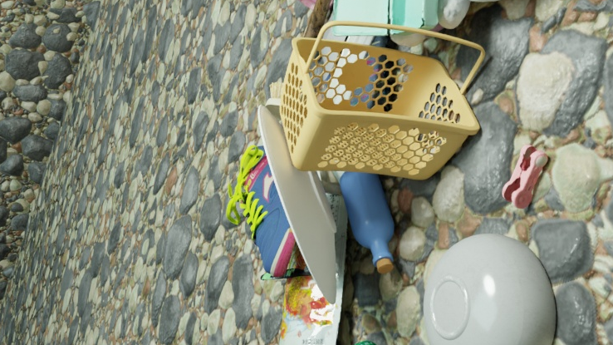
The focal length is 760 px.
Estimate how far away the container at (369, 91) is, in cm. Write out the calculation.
Opposite edges: (280, 118), (477, 118)
True span across the view ≈ 20.3 cm
Span in pixels = 477 - 280 = 197 px
Depth = focal length · true span / span in pixels = 760 · 20.3 / 197 = 78.3 cm
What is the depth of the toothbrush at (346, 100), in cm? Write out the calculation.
Opposite edges: (343, 61), (343, 170)
True span across the view ≈ 14.4 cm
Span in pixels = 170 - 61 = 109 px
Depth = focal length · true span / span in pixels = 760 · 14.4 / 109 = 100.4 cm
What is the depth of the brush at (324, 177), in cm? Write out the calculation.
Opposite edges: (269, 84), (340, 195)
True span across the view ≈ 18.0 cm
Span in pixels = √((340 - 269)² + (195 - 84)²) = 132 px
Depth = focal length · true span / span in pixels = 760 · 18.0 / 132 = 103.6 cm
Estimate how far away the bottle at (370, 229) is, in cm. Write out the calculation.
Opposite edges: (356, 172), (385, 273)
True span across the view ≈ 12.0 cm
Span in pixels = √((385 - 356)² + (273 - 172)²) = 105 px
Depth = focal length · true span / span in pixels = 760 · 12.0 / 105 = 86.9 cm
